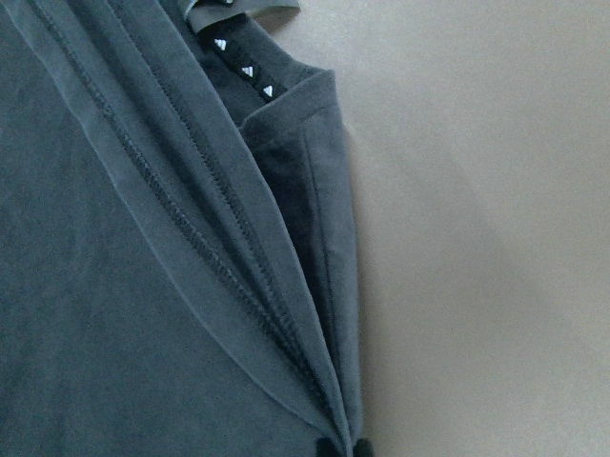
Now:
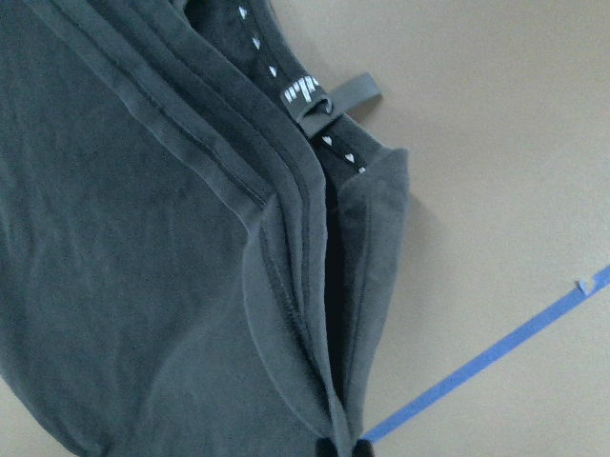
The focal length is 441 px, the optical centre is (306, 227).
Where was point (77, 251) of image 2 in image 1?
out of view
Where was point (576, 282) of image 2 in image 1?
out of view
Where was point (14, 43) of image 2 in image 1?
out of view
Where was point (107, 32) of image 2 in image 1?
out of view
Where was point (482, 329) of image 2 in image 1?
out of view
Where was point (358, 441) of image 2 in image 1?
on the gripper
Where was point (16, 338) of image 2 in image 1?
out of view
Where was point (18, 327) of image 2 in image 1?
out of view
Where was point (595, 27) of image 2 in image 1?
out of view
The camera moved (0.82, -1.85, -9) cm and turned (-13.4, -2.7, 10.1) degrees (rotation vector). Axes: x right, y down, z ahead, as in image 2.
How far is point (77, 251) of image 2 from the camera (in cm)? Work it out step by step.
Same point in image 1: out of view, so can't triangulate
Depth ≈ 33.0 cm
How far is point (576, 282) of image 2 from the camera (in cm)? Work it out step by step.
Same point in image 1: out of view, so can't triangulate
Depth ≈ 28.2 cm
